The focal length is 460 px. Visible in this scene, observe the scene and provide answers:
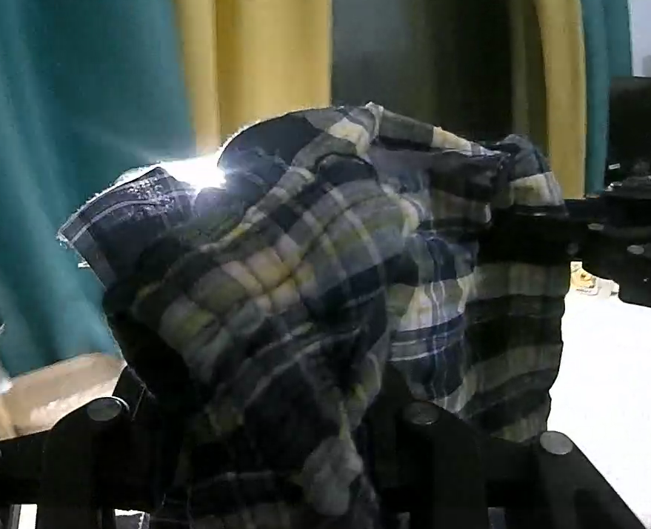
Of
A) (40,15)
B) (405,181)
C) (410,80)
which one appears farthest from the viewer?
(410,80)

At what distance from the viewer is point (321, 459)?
7.4 cm

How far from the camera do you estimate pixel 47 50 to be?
381mm

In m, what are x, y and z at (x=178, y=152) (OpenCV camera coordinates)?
(-0.156, -0.118, 0.457)

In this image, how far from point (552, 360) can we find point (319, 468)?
0.544 ft

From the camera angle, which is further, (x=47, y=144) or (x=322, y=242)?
(x=47, y=144)

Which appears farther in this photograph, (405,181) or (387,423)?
(405,181)

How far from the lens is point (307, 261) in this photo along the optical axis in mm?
87

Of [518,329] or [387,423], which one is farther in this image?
[518,329]

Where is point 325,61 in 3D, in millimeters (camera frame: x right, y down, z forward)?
(5, -289, 607)

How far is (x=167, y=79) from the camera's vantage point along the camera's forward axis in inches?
16.57

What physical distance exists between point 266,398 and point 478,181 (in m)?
0.135

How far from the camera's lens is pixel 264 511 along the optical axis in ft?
0.244

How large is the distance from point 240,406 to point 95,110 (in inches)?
17.91

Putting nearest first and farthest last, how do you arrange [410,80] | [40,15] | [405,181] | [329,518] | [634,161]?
1. [329,518]
2. [405,181]
3. [40,15]
4. [410,80]
5. [634,161]

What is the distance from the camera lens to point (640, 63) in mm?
1474

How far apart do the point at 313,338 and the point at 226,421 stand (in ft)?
0.072

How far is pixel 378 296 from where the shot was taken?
94mm

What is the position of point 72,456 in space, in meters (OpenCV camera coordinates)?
(-0.044, 0.036, 0.068)

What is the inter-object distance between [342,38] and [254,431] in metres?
0.846

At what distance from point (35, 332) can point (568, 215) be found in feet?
1.842

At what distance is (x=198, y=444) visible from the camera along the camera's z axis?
3.10 inches

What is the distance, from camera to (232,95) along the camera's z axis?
56.6 cm
